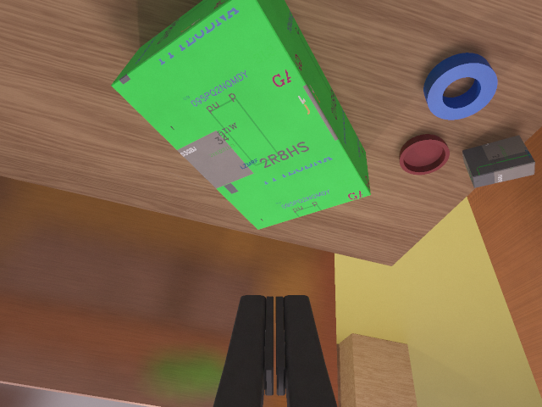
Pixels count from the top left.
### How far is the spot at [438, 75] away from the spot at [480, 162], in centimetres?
~11.6 centimeters

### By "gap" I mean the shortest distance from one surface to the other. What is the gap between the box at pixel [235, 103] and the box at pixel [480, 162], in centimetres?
~10.6 centimeters

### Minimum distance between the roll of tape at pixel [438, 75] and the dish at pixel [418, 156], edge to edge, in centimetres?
~3.1 centimeters

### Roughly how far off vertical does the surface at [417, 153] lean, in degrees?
~90 deg

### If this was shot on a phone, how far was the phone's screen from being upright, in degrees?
~41 deg

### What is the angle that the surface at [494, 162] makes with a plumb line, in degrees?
~0 deg

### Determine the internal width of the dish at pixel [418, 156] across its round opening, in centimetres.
~4.4 centimeters

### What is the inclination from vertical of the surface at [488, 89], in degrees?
~90 deg

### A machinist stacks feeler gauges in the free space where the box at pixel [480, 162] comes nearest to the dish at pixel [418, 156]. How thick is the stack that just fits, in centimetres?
~1.6 centimeters

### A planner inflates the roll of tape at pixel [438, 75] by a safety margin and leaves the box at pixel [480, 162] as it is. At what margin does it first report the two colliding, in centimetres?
~6.0 centimeters

